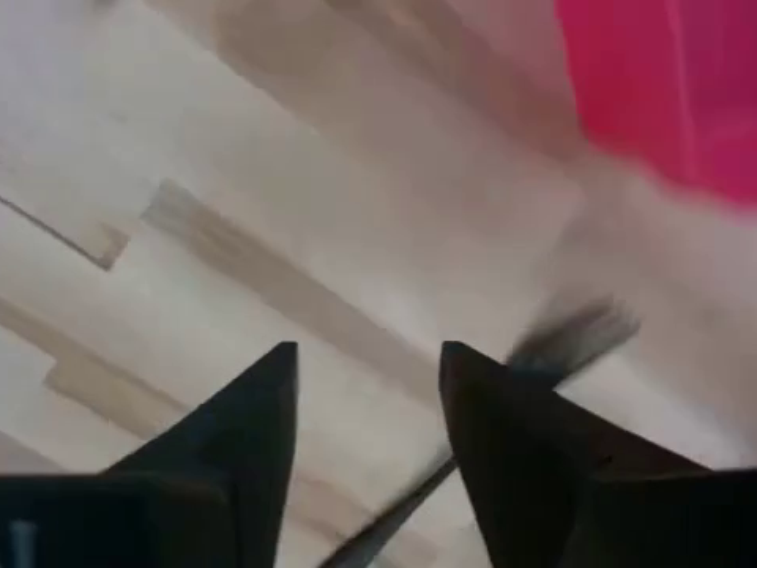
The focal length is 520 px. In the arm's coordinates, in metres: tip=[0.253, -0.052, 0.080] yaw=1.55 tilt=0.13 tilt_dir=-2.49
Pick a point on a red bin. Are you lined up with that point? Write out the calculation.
Red bin: at (715, 95)
Going straight down, the gripper lands at: (379, 271)
Error right in the image ≈ 0.111 m
Error up in the image ≈ 0.062 m
Image right, in the arm's axes = (cos(yaw), sin(yaw)) = (cos(1.55), sin(1.55)) = (0.021, 1.000)
Image up, in the arm's axes = (-sin(yaw), cos(yaw)) = (-1.000, 0.021)
Move = error right * image right + error up * image up = 0.111 * (0.021, 1.000) + 0.062 * (-1.000, 0.021) = (-0.060, 0.112) m
Target = tip + move = (0.253, -0.052) + (-0.060, 0.112) = (0.193, 0.060) m
Distance to move = sqrt((-0.060)^2 + 0.112^2) = 0.127 m
Lined up (within 0.02 m)? 0.127 >= 0.02, so no
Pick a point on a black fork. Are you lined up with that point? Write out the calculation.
Black fork: at (541, 355)
Going straight down, the gripper lands at: (379, 271)
Error right in the image ≈ 0.064 m
Error up in the image ≈ -0.033 m
Image right, in the arm's axes = (cos(yaw), sin(yaw)) = (cos(1.55), sin(1.55)) = (0.021, 1.000)
Image up, in the arm's axes = (-sin(yaw), cos(yaw)) = (-1.000, 0.021)
Move = error right * image right + error up * image up = 0.064 * (0.021, 1.000) + (-0.033) * (-1.000, 0.021) = (0.034, 0.063) m
Target = tip + move = (0.253, -0.052) + (0.034, 0.063) = (0.287, 0.011) m
Distance to move = sqrt(0.034^2 + 0.063^2) = 0.072 m
Lined up (within 0.02 m)? 0.072 >= 0.02, so no
